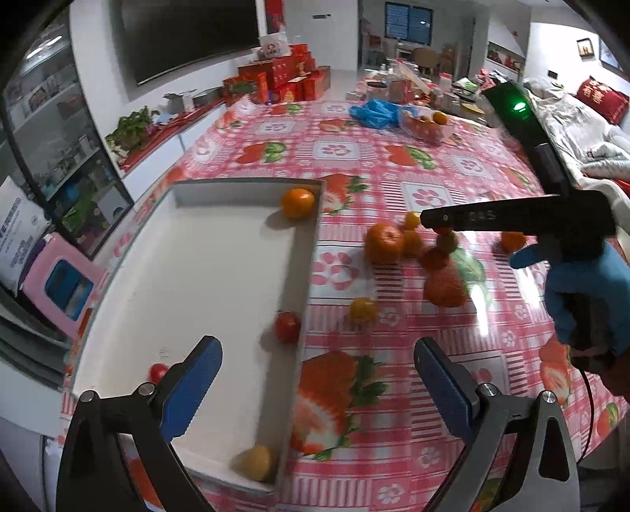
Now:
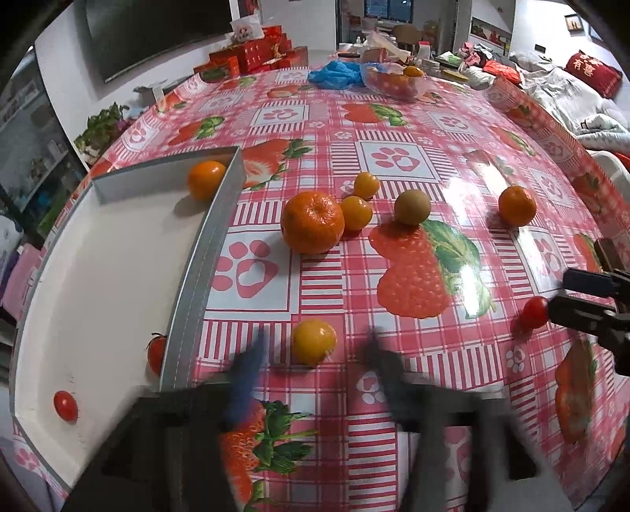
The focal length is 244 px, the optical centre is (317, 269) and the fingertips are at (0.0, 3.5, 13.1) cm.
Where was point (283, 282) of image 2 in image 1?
[363, 281]
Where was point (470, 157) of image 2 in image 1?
[482, 197]
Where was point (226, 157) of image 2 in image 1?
[311, 187]
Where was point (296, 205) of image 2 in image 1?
[375, 233]
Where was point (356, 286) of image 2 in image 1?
[411, 286]
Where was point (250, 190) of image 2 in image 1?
[329, 214]
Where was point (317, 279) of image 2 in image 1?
[385, 280]
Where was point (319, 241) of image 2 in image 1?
[389, 257]
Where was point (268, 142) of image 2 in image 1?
[333, 176]
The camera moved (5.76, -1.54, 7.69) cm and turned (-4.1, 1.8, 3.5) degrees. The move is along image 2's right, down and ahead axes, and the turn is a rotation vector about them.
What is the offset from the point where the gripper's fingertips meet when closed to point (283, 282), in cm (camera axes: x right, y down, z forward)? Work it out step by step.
Same point in image 1: (363, 281)
Lens distortion: small
Without the rotation = (363, 281) rotated by (4.1, -1.8, -3.5) degrees = (355, 261)
Parallax in x = 355 - 283 = 72 px
Pixels from centre = 355 - 317 = 38 px
Depth = (focal length * move right - pixels from centre * move ahead) / parallax = (244 * 5.76 - 38 * 7.69) / 72 = (1405.44 - 292.22) / 72 = 1113.22 / 72 = 15.5 cm
Right of the camera = (x - centre x) * depth / focal length = (283 - 317) * 15.5 / 244 = -2.2 cm
Down from the camera = (y - centre y) * depth / focal length = (282 - 269) * 15.5 / 244 = 0.8 cm
From the fingertips = (right, down, depth) - fingertips = (-2.2, 0.8, 15.5) - (0.0, 3.5, 13.1) = (-2.2, -2.7, 2.4) cm
Would the fingertips close on that exact spot? no
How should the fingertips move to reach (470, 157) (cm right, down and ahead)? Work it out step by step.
Same point in image 1: (482, 197)
Lens distortion: too large to triangulate
Estimated depth ~ 22.4 cm
Right of the camera ~ 18.1 cm
Down from the camera ~ -13.3 cm
From the fingertips = (right, down, depth) - fingertips = (18.1, -13.3, 22.4) - (0.0, 3.5, 13.1) = (18.1, -16.8, 9.3) cm
Would the fingertips close on that exact spot? no
